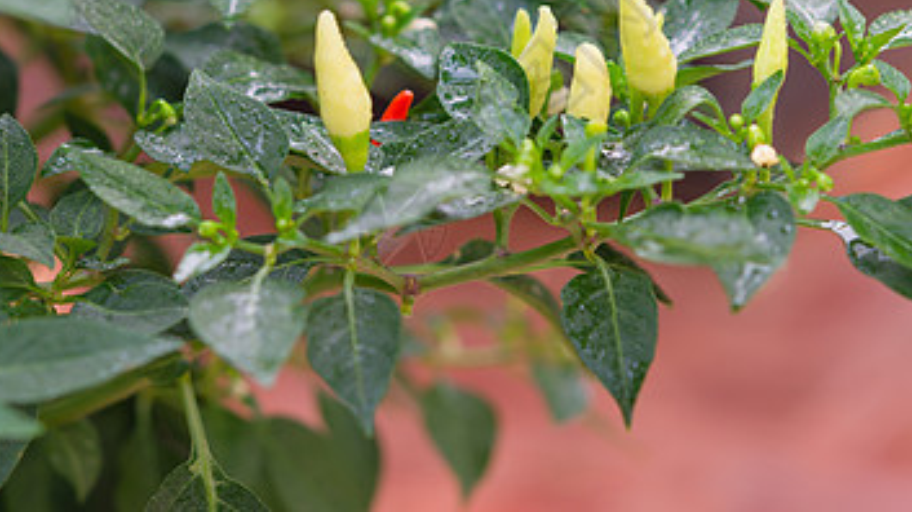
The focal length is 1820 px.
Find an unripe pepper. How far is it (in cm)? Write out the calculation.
Position in the image: (342, 94)
Edges: (324, 11), (360, 171)
Span in pixels = sqrt((360 - 324)^2 + (171 - 11)^2) = 164 px
Real span ≈ 3.9 cm
Distance from the camera = focal length * real span / span in pixels = 1820 * 3.9 / 164 = 43.3 cm
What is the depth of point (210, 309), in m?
0.38
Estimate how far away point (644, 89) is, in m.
0.44
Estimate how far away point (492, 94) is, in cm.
41.4
